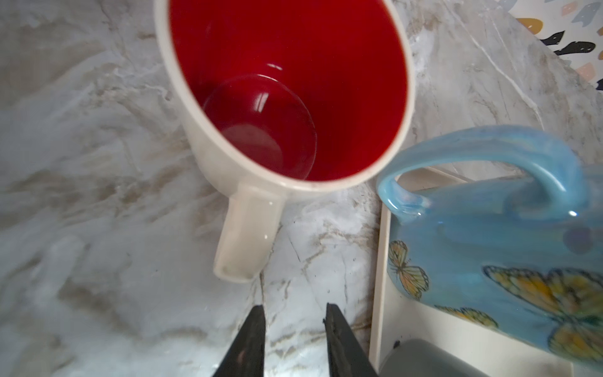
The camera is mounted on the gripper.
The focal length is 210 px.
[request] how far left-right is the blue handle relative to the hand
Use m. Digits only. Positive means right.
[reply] +0.082
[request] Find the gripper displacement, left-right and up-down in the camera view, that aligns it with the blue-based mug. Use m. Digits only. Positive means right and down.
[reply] (+0.090, -0.023)
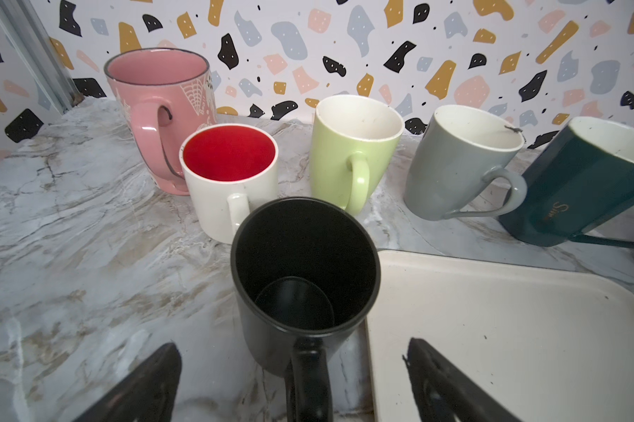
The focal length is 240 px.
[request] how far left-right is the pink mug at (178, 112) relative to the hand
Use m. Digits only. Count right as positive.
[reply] -0.101
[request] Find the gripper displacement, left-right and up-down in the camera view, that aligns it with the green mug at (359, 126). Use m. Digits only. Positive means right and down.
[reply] (+0.068, -0.056)
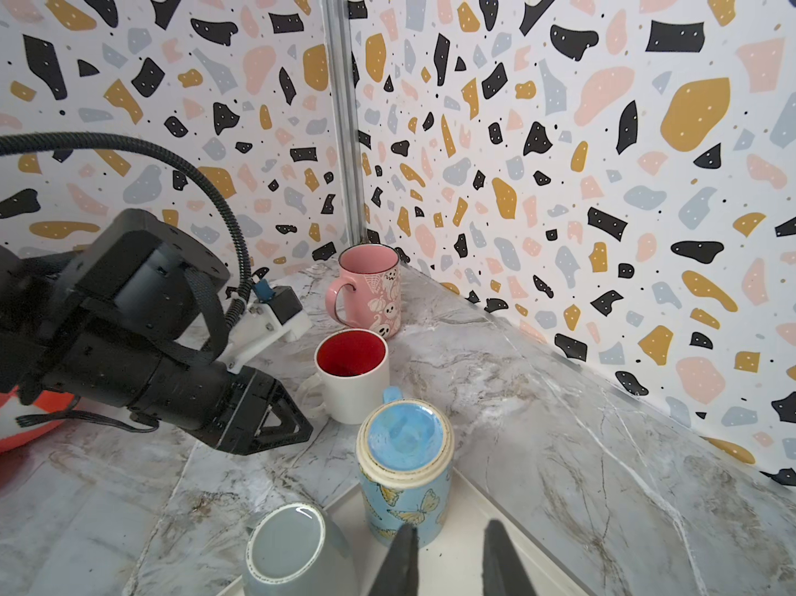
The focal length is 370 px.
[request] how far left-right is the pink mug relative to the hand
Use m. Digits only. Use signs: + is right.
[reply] -0.118
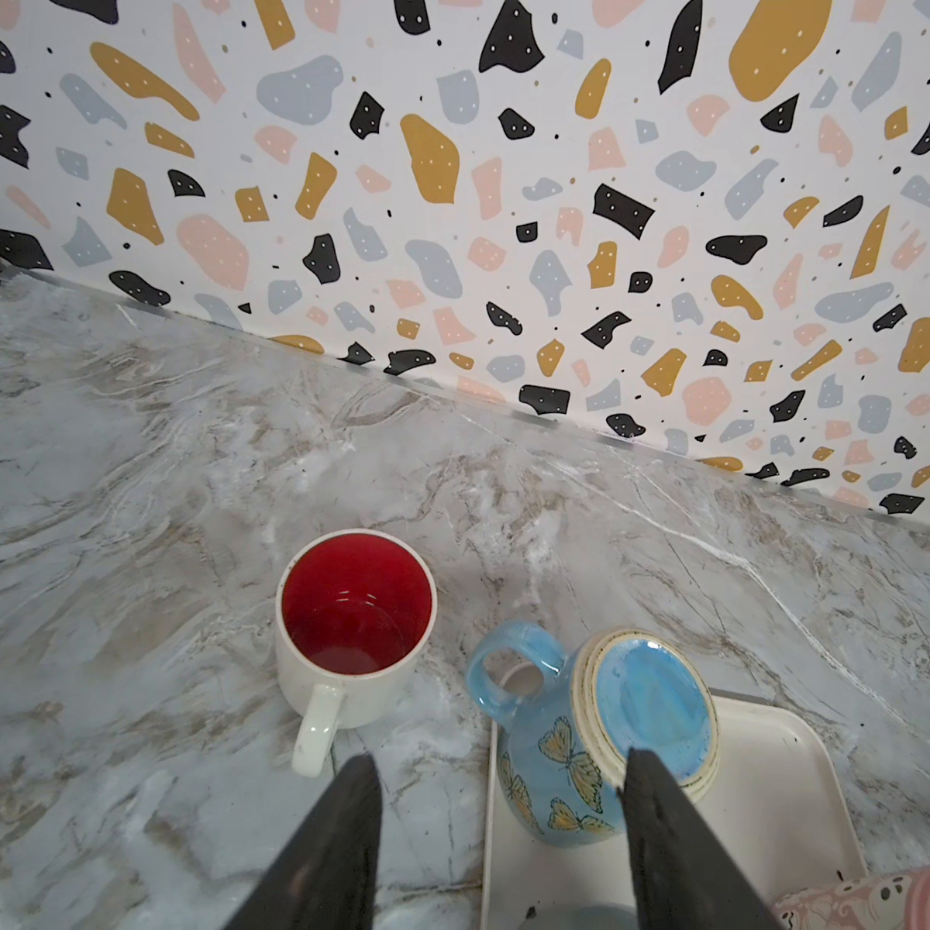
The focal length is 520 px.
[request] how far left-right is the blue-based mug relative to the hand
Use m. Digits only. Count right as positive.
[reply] +0.056
